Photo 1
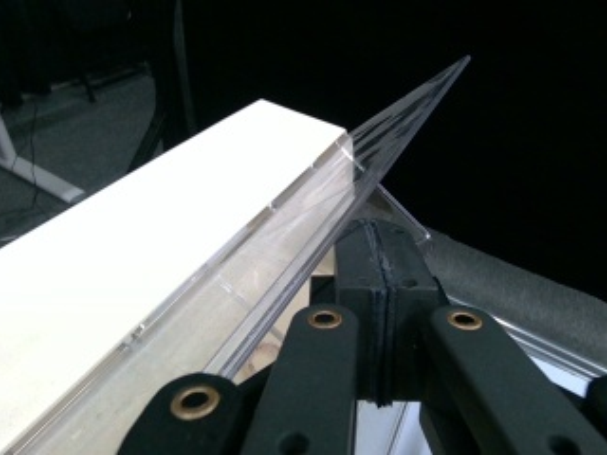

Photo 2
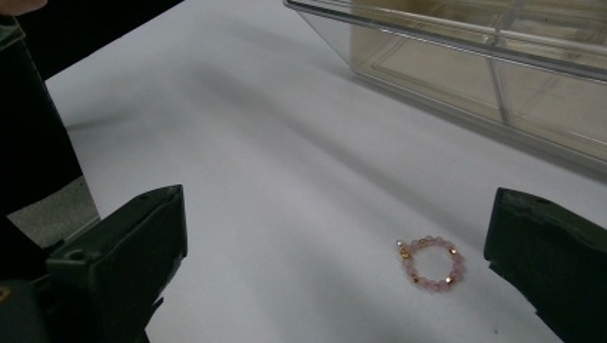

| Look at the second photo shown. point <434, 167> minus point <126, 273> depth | 12.4 cm |
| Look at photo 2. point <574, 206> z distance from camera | 14.9 cm |
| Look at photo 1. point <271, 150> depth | 23.2 cm |
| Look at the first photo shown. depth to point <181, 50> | 131.7 cm |
